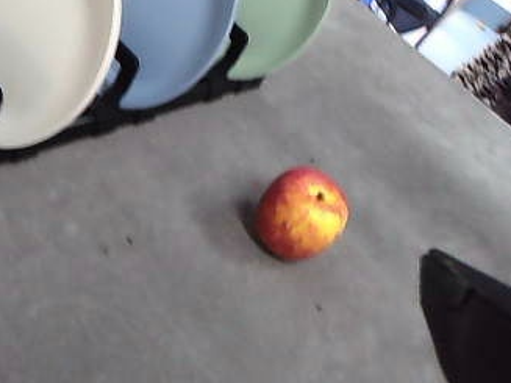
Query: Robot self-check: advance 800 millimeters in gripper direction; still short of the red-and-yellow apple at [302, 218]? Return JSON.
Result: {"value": false}
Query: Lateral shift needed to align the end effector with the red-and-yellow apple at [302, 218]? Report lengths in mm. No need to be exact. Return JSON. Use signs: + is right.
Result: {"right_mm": 95}
